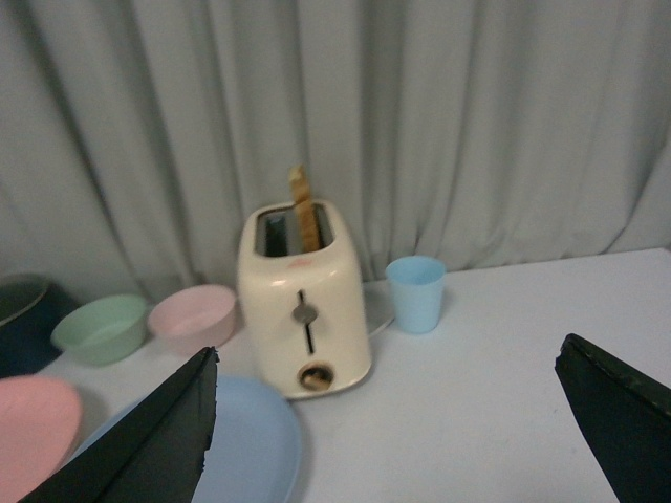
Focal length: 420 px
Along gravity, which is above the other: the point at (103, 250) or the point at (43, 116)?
the point at (43, 116)
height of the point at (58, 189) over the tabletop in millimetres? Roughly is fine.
about 217 millimetres
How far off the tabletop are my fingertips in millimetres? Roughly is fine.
about 297 millimetres
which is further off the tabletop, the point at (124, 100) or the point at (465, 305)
the point at (124, 100)
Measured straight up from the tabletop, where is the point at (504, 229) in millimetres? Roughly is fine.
about 75 millimetres
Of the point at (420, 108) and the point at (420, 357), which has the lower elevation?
the point at (420, 357)
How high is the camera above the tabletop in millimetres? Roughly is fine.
about 366 millimetres
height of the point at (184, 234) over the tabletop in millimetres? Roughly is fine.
about 129 millimetres
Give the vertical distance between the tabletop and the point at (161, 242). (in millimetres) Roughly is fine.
about 120 millimetres
